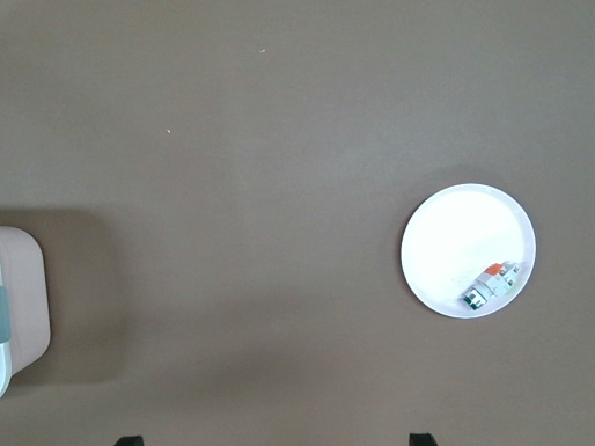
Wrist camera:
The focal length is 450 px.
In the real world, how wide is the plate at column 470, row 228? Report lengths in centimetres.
18.6 centimetres
